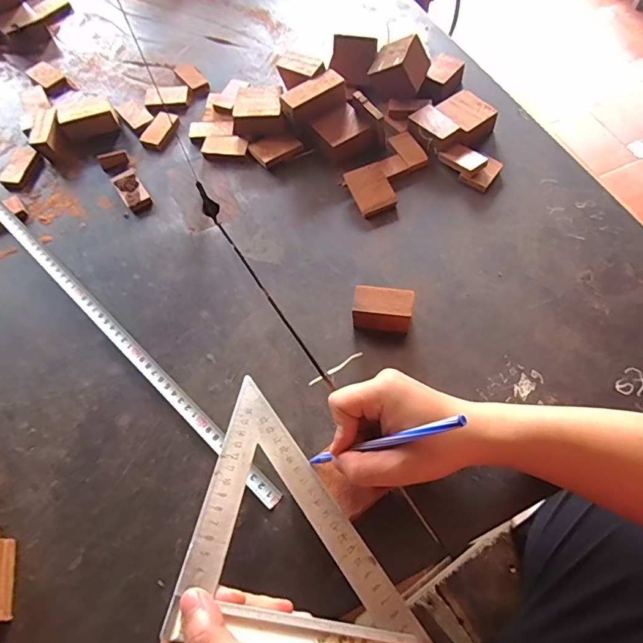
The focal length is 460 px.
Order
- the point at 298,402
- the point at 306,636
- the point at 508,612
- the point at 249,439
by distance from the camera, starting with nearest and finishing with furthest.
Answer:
the point at 306,636 → the point at 249,439 → the point at 298,402 → the point at 508,612

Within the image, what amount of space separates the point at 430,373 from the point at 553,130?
174.7 centimetres

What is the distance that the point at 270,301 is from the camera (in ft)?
1.568

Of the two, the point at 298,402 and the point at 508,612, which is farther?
the point at 508,612

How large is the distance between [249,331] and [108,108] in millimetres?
370

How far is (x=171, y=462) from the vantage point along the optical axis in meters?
0.408

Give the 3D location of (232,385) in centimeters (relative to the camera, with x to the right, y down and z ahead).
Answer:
(-8.2, 6.0, 43.8)

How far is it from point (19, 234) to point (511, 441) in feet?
1.778

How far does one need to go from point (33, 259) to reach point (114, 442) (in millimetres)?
233

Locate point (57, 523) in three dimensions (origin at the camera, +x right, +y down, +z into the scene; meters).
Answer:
(-0.214, 0.166, 0.393)

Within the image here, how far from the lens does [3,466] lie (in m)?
0.420

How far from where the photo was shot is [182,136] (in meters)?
0.606

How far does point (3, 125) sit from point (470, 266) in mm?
633

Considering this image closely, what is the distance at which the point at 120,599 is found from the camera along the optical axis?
14.13 inches

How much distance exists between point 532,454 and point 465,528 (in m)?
0.090

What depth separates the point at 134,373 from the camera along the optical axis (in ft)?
1.470

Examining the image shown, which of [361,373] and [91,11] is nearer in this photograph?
[361,373]

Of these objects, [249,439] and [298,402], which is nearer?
[249,439]

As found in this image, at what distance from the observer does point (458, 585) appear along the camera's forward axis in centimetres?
57.2

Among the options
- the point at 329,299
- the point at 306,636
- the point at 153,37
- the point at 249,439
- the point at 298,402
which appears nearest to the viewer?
the point at 306,636

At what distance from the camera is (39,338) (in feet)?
1.575

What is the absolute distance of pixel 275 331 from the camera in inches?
18.19

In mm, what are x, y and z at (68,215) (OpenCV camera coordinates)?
(-288, -122, 558)
